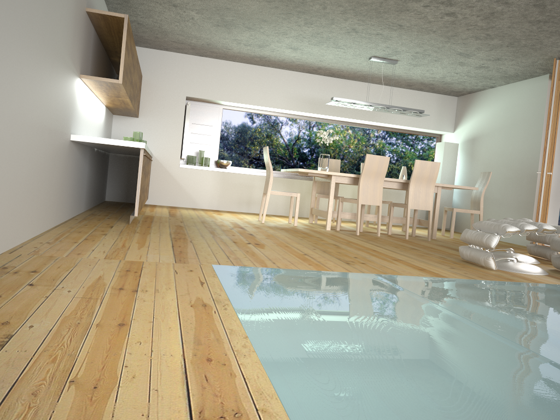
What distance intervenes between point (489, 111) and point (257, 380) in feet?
25.4

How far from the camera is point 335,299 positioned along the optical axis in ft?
7.97

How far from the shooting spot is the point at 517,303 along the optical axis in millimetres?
2793

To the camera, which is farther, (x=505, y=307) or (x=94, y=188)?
(x=94, y=188)

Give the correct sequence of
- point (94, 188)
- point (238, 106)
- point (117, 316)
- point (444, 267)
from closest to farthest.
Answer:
1. point (117, 316)
2. point (444, 267)
3. point (94, 188)
4. point (238, 106)

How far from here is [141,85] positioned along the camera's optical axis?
25.0 feet

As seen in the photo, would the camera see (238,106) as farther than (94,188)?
Yes

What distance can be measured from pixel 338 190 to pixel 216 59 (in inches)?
119

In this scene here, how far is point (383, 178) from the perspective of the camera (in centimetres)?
618

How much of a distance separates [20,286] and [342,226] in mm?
5457

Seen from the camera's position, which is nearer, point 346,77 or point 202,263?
point 202,263

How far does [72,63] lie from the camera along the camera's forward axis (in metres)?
4.16

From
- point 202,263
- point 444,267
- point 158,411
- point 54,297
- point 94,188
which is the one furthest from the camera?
point 94,188

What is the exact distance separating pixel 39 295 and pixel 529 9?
4.84 metres

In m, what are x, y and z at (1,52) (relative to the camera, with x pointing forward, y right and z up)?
(2.44, -1.40, 0.72)

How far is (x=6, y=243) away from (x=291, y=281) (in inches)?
65.6

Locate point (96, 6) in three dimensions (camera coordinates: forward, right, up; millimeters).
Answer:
(5104, -1932, 1992)

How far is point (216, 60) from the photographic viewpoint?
310 inches

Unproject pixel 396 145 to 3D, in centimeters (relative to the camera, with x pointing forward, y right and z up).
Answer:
(916, 221, 95)

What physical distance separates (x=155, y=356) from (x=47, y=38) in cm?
269

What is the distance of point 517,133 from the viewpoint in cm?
732

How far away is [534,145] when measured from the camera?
696 cm

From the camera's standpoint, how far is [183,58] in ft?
25.4
